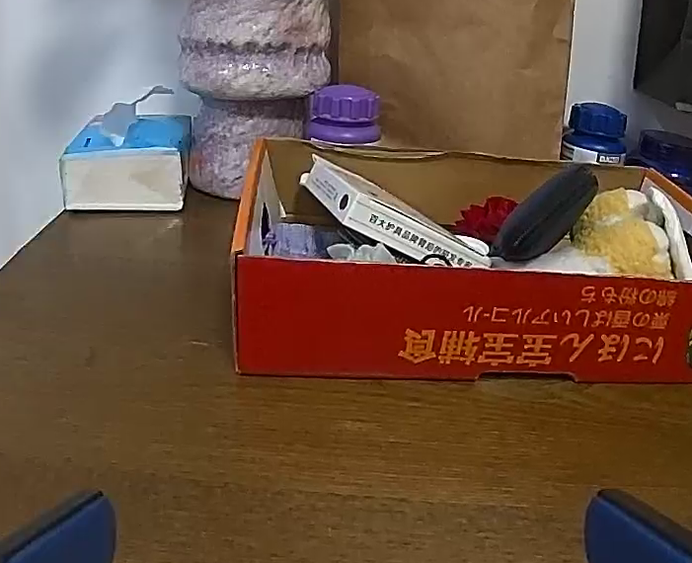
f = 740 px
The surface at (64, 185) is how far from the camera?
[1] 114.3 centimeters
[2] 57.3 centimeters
2
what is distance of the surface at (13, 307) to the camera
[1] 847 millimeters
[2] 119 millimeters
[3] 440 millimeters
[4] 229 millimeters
3
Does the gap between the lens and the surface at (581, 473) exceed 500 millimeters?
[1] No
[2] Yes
1
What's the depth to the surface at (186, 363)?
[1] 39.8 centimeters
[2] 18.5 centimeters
1
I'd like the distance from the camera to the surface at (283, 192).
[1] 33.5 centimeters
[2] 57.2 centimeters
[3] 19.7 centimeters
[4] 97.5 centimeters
2
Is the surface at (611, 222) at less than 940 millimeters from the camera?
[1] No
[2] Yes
2
